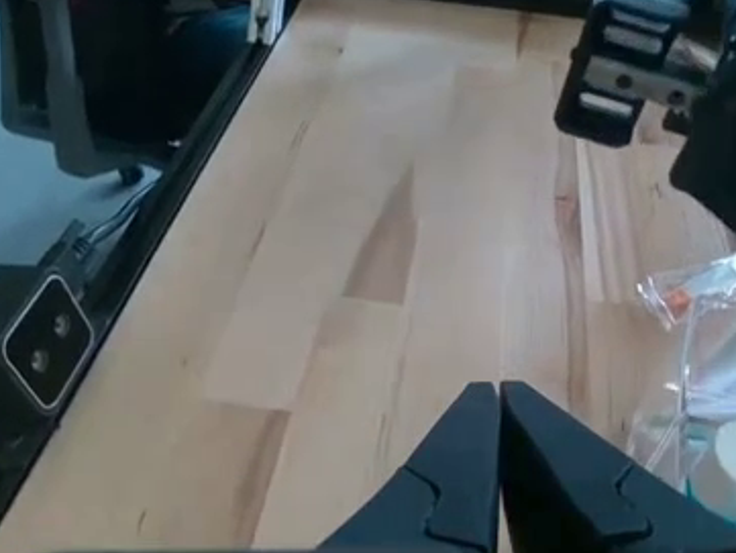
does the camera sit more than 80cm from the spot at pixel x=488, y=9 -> no
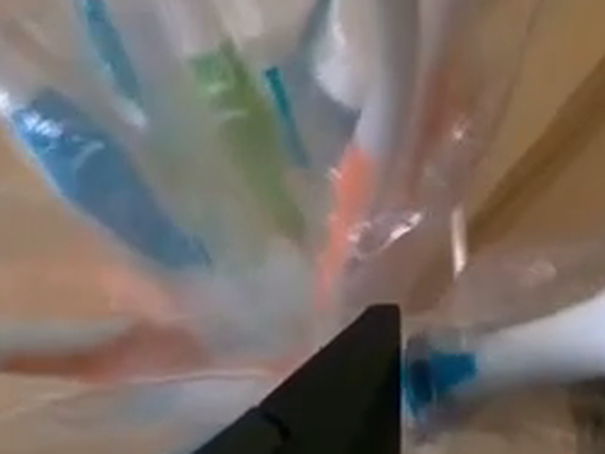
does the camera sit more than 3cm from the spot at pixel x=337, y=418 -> yes
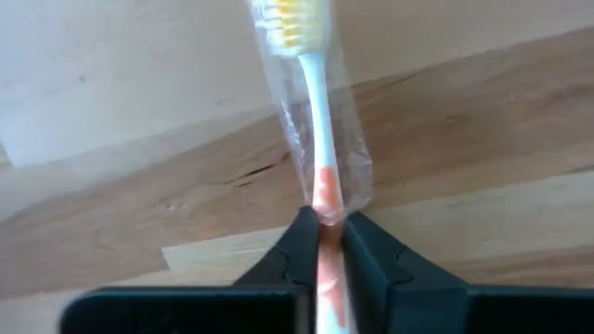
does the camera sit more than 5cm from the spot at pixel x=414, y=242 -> yes
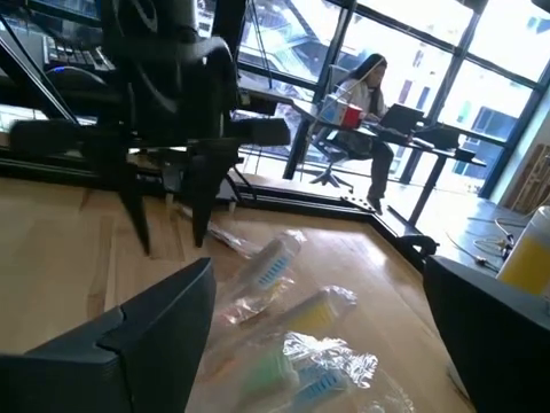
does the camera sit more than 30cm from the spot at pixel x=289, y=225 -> yes
